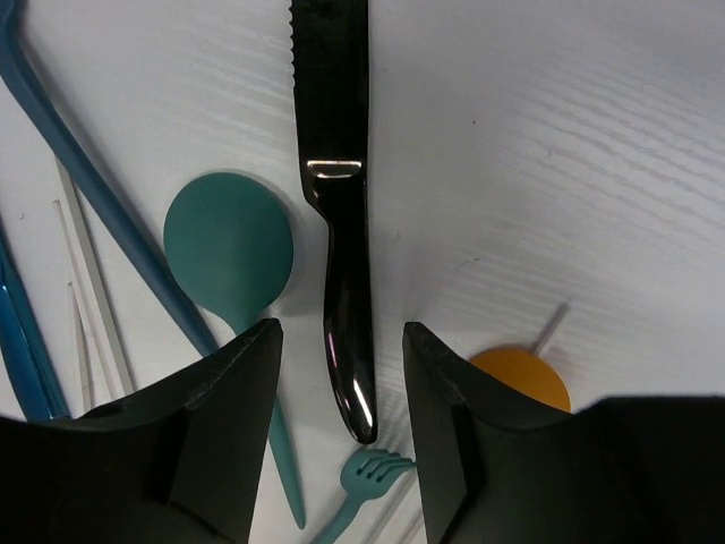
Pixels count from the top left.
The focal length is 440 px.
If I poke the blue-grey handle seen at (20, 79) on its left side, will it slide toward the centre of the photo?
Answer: yes
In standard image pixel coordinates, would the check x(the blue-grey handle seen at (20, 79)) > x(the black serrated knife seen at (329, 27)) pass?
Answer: no
